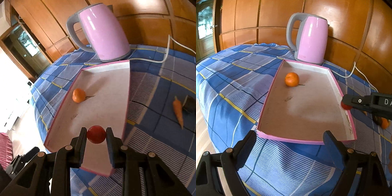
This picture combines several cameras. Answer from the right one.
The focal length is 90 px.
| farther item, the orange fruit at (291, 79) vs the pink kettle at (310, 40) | pink kettle |
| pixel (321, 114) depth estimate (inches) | 8.1 |
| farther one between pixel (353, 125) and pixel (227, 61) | pixel (227, 61) |
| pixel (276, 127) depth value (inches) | 6.6 |
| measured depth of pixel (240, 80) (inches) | 10.4 |
